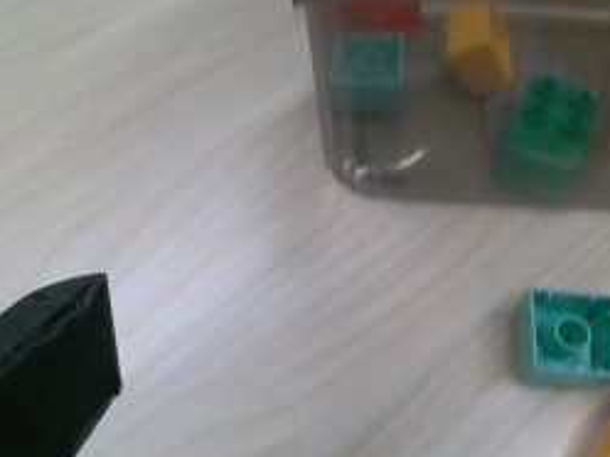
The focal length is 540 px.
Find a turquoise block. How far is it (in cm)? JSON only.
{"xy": [566, 325], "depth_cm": 19.8}
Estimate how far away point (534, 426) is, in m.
0.201
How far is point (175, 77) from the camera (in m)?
0.277
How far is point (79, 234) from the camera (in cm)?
23.8
